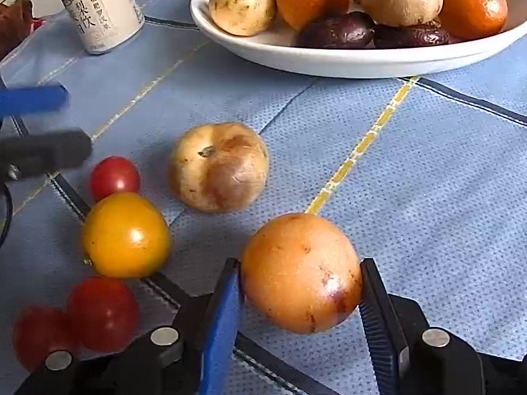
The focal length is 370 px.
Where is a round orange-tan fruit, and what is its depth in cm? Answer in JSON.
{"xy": [302, 273], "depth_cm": 10.5}
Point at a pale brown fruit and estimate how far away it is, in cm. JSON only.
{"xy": [220, 166], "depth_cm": 14.3}
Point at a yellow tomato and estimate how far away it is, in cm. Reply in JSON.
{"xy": [124, 235], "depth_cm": 12.6}
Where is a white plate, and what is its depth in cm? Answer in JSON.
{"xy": [358, 63], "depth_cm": 16.3}
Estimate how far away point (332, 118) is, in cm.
18.9
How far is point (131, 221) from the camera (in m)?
0.129
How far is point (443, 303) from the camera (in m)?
0.123
